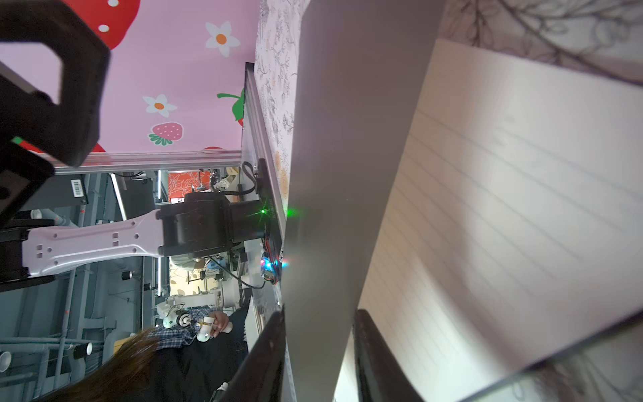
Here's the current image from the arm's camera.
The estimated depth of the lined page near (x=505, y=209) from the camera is 6.7cm.
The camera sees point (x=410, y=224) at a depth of 10.1cm.
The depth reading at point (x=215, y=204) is 31.4cm.
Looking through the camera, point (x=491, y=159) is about 6.9cm away.
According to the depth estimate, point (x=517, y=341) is 6.8cm from the camera.
